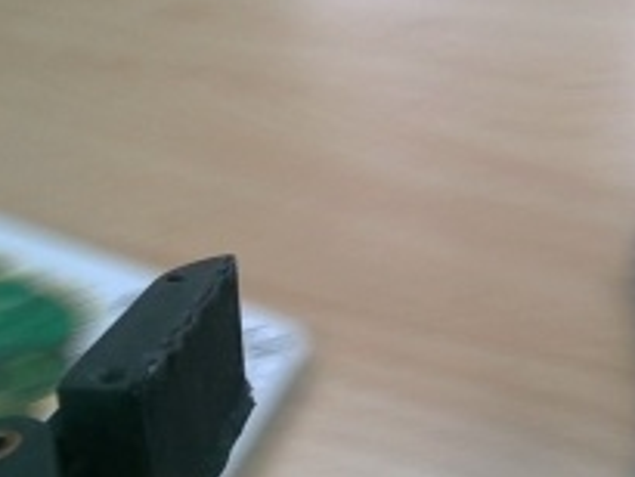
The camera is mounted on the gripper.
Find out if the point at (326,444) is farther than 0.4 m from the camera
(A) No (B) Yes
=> A
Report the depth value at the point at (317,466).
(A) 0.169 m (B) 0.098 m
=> A
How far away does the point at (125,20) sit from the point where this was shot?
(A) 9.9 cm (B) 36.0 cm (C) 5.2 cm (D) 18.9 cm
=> B
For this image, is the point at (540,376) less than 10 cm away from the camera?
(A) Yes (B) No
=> B
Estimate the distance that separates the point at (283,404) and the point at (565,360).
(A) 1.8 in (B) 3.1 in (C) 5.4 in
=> B
